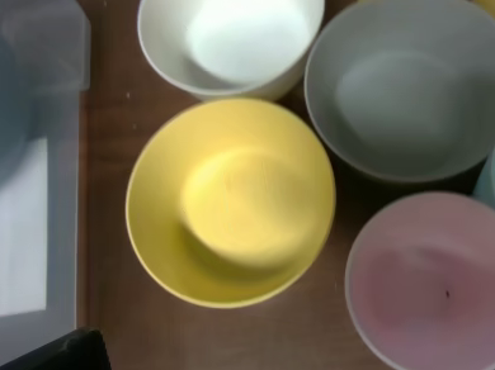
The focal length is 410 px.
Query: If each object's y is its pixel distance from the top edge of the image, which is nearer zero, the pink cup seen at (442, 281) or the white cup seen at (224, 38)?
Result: the white cup
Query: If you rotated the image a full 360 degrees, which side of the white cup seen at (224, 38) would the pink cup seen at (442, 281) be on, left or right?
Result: right
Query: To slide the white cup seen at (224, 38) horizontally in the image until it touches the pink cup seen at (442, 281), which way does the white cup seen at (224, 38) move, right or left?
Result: right
